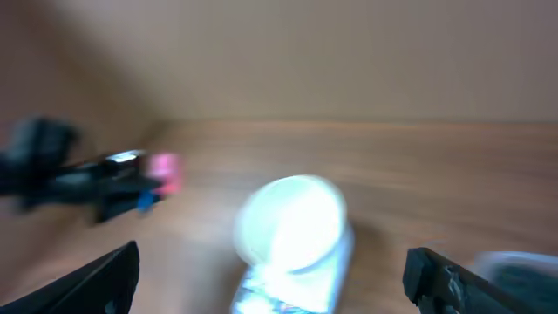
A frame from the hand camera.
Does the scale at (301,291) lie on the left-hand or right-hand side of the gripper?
Right.

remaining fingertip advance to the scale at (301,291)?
24.3 cm.

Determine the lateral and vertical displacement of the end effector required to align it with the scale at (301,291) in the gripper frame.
3.8 cm to the right; 30.6 cm down.

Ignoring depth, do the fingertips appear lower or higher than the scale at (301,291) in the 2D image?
Higher.

